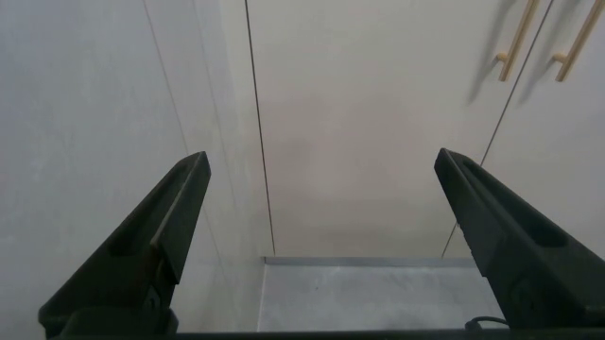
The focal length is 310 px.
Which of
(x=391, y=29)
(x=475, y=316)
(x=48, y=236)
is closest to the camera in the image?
(x=48, y=236)

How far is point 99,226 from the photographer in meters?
0.19

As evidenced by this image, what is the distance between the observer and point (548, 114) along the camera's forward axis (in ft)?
1.57

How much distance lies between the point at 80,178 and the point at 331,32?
1.192 feet

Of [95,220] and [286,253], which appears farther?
[286,253]

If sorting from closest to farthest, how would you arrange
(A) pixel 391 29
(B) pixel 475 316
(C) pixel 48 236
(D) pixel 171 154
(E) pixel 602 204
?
(C) pixel 48 236
(D) pixel 171 154
(A) pixel 391 29
(E) pixel 602 204
(B) pixel 475 316

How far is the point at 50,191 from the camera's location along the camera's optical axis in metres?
0.15

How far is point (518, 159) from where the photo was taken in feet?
1.79

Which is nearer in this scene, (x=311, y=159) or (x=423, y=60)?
(x=423, y=60)

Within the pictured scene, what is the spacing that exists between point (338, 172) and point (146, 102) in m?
0.42

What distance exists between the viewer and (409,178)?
0.60m

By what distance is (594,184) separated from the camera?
55.1 cm

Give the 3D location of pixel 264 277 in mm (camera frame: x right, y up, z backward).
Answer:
(-100, -276, -818)

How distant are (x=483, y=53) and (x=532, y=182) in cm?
30.2

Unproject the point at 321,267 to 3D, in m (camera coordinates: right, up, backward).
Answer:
(0.055, -0.258, -0.842)

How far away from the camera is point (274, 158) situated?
23.43 inches

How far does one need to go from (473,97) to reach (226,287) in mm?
478

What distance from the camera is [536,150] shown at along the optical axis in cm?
52.9

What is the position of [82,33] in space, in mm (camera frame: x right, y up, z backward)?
(-124, 79, -172)

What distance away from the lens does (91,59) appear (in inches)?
7.02

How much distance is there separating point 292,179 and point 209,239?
0.888 ft

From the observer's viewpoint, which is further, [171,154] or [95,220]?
[171,154]

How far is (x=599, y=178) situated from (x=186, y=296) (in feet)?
2.30
